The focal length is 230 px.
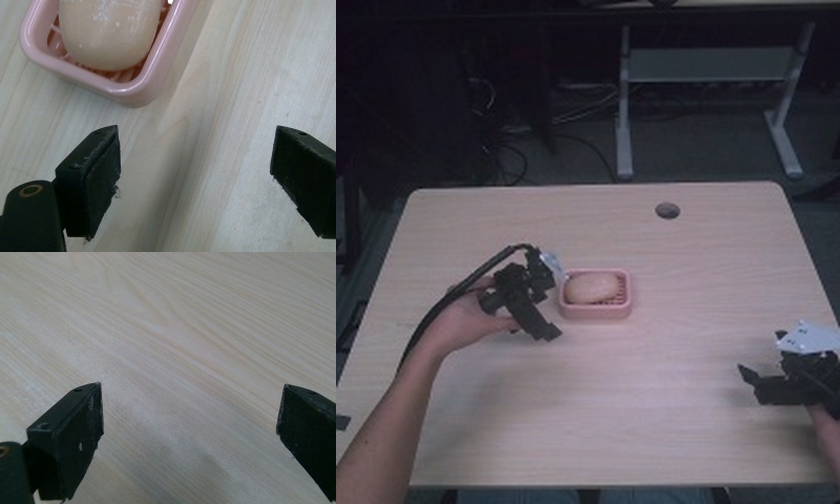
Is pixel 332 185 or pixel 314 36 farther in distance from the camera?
pixel 314 36

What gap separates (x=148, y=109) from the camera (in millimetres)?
161

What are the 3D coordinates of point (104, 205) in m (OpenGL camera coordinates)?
(-0.022, -0.028, -0.081)

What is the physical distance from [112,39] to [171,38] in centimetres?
3.4

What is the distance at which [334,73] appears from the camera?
0.156 m

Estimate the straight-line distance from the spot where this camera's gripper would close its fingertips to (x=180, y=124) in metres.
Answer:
0.047

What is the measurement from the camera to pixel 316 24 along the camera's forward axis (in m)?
0.158

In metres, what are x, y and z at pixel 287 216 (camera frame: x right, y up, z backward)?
(0.082, -0.062, -0.152)

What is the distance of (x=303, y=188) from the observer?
7.9cm

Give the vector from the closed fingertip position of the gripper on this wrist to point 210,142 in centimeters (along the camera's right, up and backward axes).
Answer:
(1.6, -0.4, -4.4)

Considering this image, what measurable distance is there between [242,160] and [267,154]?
0.017 meters

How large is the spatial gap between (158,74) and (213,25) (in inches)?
2.49

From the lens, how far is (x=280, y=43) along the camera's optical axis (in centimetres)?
15.9

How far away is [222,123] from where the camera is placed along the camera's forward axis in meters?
0.158

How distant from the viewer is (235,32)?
161mm

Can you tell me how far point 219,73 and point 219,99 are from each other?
0.062ft

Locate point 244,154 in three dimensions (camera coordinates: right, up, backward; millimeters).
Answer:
(53, -19, -156)

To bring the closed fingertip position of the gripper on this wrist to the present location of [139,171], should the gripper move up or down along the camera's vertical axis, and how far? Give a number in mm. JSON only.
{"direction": "down", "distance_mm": 24}

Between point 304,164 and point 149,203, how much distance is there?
0.108 metres

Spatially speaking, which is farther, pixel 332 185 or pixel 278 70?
pixel 278 70

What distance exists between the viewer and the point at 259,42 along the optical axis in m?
0.160

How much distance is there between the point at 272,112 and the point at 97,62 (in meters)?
0.119

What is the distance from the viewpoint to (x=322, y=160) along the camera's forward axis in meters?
0.070

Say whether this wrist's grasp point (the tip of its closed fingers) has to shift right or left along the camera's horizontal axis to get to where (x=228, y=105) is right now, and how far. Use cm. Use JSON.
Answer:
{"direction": "right", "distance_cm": 2.8}
